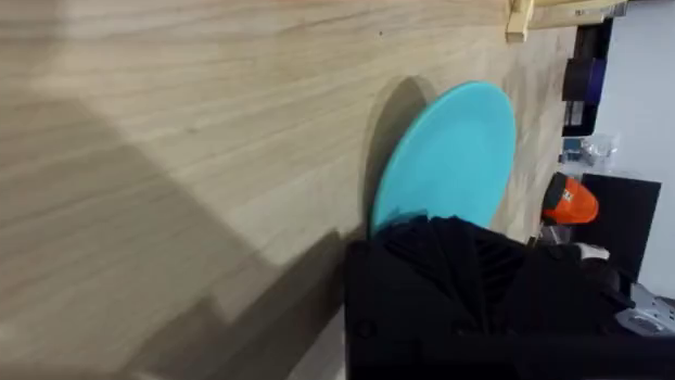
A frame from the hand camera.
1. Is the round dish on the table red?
No, it's turquoise blue.
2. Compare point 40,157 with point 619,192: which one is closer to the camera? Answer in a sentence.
Measured from the camera, the closer of point 40,157 and point 619,192 is point 40,157.
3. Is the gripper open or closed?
It looks closed.
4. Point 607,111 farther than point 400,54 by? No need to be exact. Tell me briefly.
Depth-wise, point 607,111 exceeds point 400,54 by 2082 mm.
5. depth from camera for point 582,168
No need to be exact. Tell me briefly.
From the lens, point 582,168 is about 2426 mm away.
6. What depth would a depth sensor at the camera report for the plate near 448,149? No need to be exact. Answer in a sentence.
The image puts the plate near 448,149 at a depth of 194 mm.
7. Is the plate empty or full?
It looks empty.
